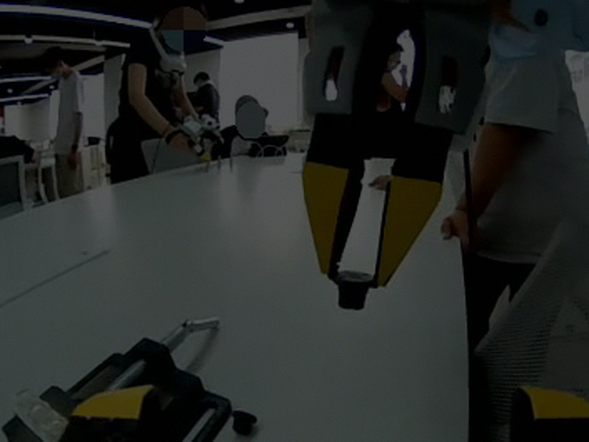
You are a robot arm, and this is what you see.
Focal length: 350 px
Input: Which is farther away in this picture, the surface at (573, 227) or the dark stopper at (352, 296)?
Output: The surface at (573, 227).
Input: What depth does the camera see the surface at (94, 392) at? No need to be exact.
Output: 21 cm.
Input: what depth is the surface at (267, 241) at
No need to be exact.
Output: 61 cm.
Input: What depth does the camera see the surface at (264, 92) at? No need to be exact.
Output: 555 cm.
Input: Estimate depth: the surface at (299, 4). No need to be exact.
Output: 460 cm.
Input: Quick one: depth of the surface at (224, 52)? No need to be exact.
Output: 559 cm.
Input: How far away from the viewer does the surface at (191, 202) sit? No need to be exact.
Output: 91 cm.
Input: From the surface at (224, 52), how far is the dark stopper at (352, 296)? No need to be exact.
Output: 634 cm.
